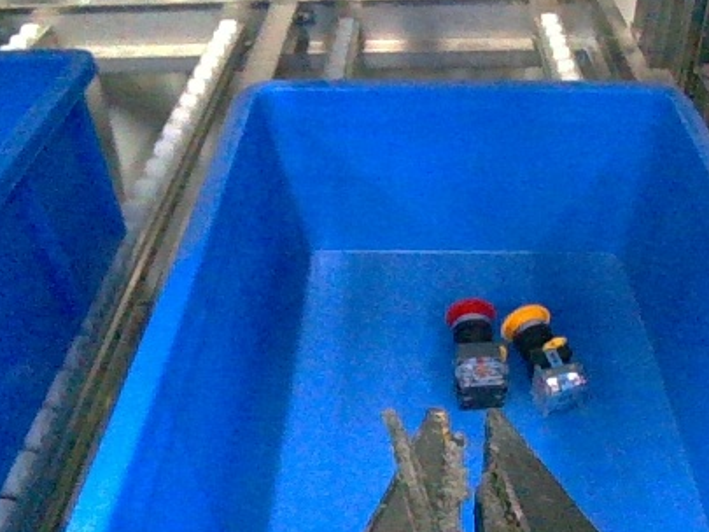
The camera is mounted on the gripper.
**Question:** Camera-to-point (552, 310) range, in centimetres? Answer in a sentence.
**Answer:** In camera coordinates, point (552, 310) has a depth of 58.1 cm.

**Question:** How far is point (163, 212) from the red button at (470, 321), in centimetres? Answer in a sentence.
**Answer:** The 3D distance between point (163, 212) and the red button at (470, 321) comes to 33.1 cm.

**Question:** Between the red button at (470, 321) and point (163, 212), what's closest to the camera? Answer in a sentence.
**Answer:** Measured from the camera, the closer of the red button at (470, 321) and point (163, 212) is the red button at (470, 321).

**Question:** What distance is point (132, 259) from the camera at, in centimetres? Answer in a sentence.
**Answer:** The picture puts point (132, 259) at a depth of 65.0 cm.

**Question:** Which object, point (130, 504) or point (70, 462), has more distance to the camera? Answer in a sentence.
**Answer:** Comparing point (70, 462) and point (130, 504), the more distant object is point (70, 462).

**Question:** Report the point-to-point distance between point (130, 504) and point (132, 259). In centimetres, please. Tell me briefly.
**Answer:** Straight-line distance, point (130, 504) to point (132, 259): 37.7 cm.

